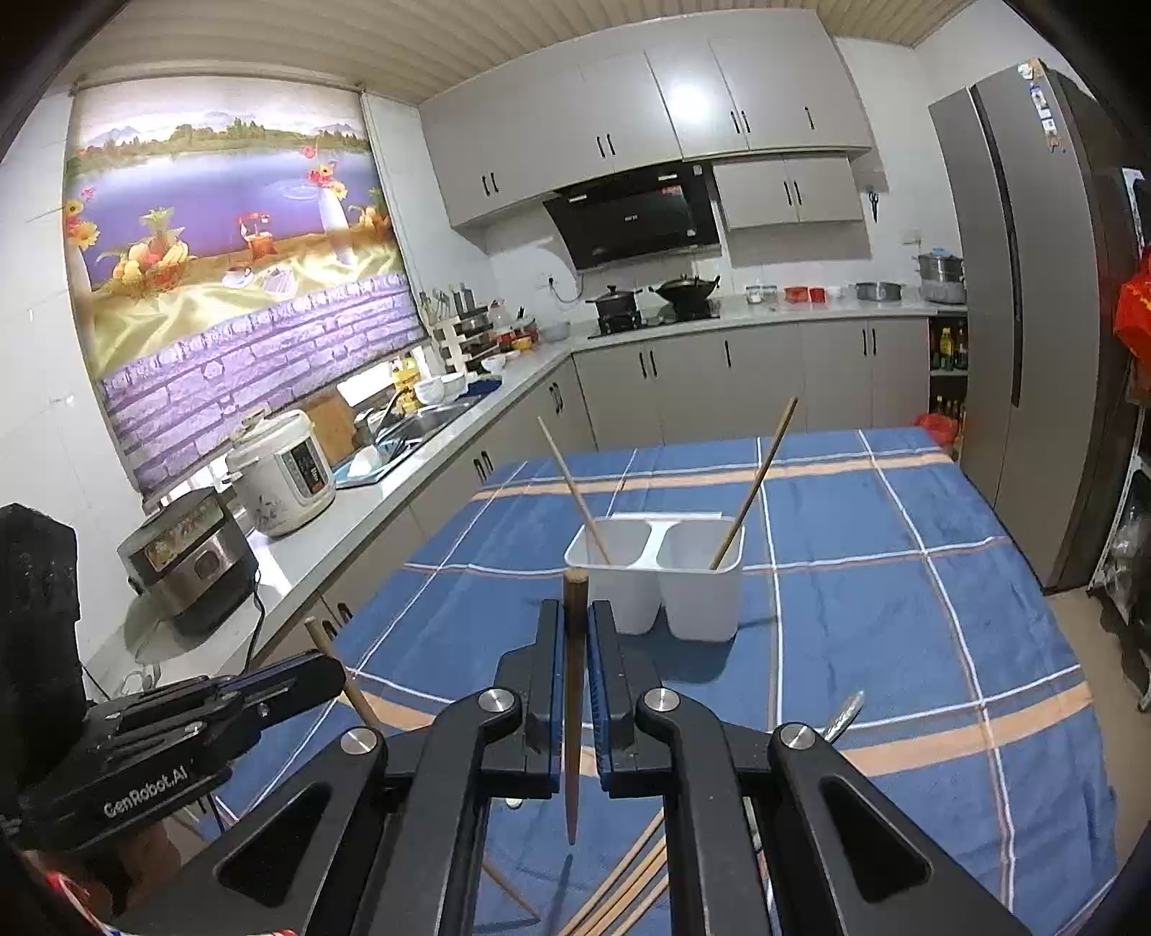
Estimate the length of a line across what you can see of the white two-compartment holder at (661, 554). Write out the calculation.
Real span ~ 13.0 cm
Opposite edges: (584, 568), (739, 579)
Apparent span = sqrt((739 - 584)**2 + (579 - 568)**2) = 155 px
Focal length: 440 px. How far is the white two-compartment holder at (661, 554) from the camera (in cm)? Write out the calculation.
Distance = focal length * real span / apparent span = 440 * 13.0 / 155 = 36.9 cm
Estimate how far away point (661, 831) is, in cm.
23.5
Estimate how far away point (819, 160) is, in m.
1.51
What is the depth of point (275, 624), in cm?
67.2
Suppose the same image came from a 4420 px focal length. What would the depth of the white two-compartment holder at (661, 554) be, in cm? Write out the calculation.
Distance = focal length * real span / apparent span = 4420 * 13.0 / 155 = 370.7 cm
